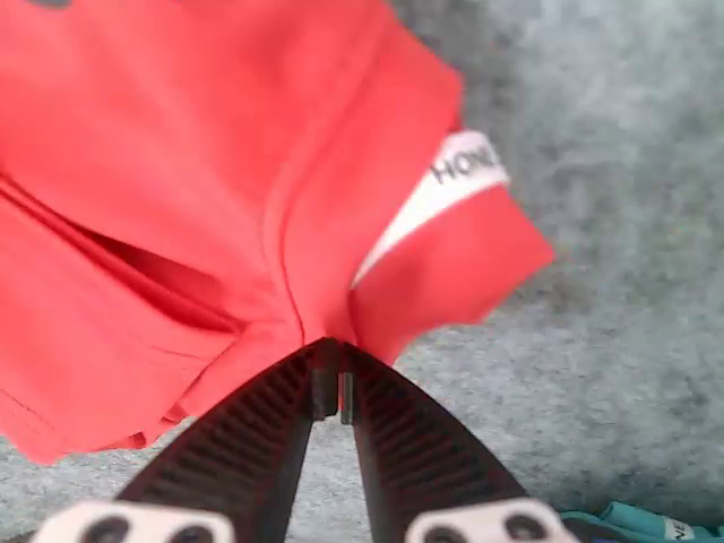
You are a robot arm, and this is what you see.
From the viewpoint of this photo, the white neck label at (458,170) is 10.6 cm away.
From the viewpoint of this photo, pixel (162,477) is 8.5 cm away.
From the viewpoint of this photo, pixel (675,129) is 10.0 cm away.
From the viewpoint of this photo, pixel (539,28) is 9.2 cm away.
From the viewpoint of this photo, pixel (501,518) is 7.4 cm away.
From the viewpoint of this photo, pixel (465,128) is 10.4 cm away.
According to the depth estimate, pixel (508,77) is 9.8 cm from the camera.
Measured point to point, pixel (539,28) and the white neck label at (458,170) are 2.9 cm apart.
